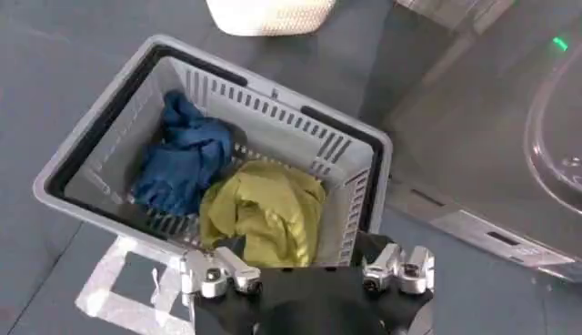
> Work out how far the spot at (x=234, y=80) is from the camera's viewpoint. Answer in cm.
53.8
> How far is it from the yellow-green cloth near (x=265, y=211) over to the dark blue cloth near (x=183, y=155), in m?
0.180
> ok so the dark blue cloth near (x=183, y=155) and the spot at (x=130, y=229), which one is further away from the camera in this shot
dark blue cloth near (x=183, y=155)
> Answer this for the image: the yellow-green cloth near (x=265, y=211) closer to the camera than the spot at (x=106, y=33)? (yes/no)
yes
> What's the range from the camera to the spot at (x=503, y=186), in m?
0.557
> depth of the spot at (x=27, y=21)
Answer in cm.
72.0
